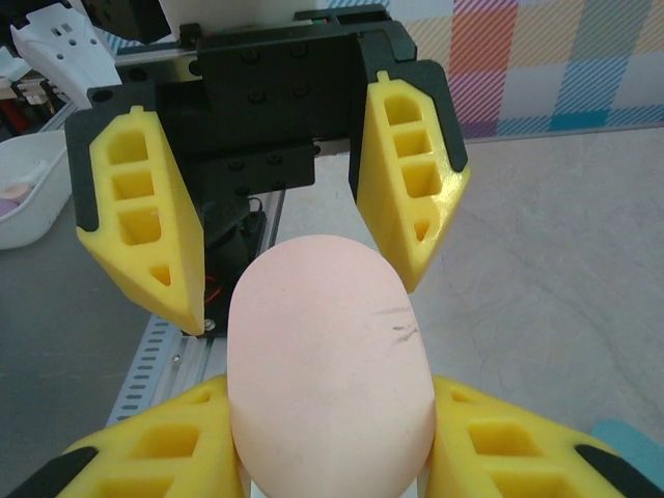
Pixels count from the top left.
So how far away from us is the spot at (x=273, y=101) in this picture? Around 0.145 meters
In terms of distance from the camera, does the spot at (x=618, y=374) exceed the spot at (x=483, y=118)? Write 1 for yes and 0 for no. 0
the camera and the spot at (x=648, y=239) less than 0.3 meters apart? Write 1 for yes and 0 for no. 0
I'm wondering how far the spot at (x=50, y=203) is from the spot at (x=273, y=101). Around 0.634 meters
